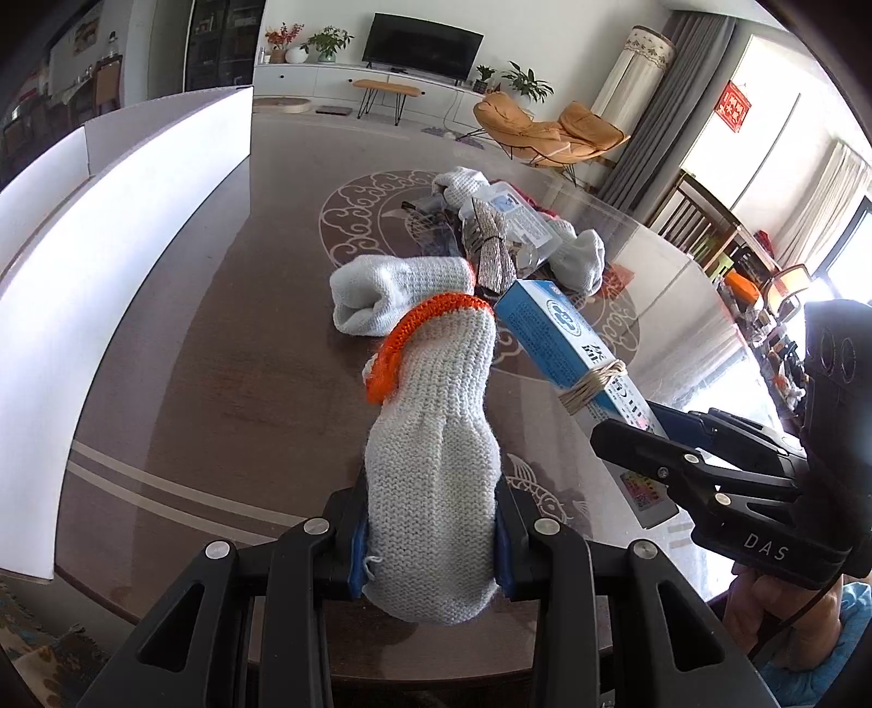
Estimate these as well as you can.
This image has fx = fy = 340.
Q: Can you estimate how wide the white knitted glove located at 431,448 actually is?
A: 1.7 in
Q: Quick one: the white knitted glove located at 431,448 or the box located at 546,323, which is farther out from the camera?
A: the box
